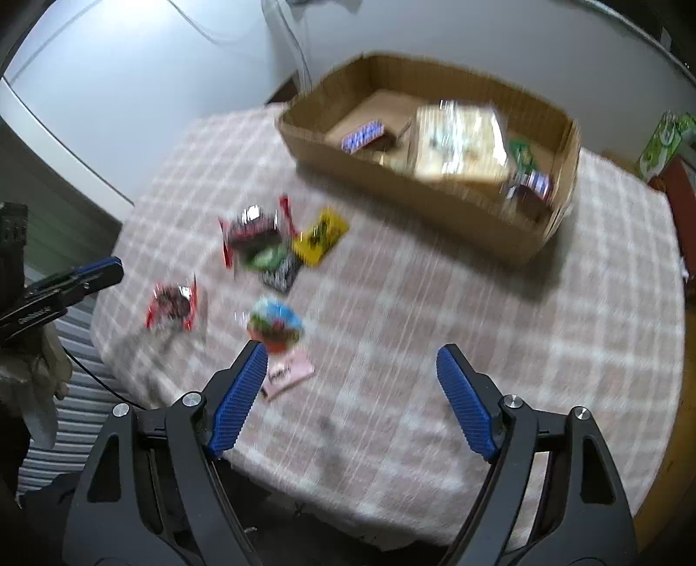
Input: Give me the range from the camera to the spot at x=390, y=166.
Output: around 6.6in
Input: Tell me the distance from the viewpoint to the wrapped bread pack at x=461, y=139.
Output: around 7.5in
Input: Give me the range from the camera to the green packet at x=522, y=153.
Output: around 7.9in
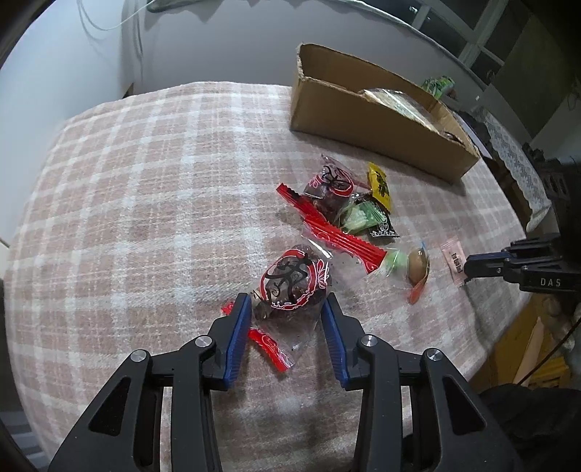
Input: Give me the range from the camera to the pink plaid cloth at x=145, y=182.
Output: around 6.0in
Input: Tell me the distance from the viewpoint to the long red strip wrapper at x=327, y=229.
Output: around 5.3in
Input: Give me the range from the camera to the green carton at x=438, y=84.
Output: around 23.3in
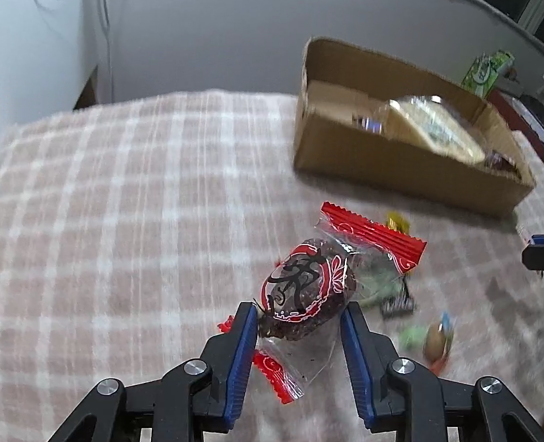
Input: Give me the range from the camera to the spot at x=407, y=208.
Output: around 9.7in
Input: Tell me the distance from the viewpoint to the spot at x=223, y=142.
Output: around 10.2in
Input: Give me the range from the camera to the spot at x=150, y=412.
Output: around 2.6in
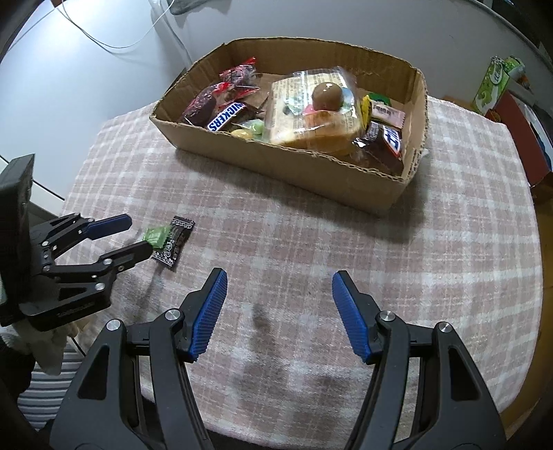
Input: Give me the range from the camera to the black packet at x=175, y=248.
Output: around 7.1in
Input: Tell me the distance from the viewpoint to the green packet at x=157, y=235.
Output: around 7.4in
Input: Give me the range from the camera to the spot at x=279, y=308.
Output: around 6.0in
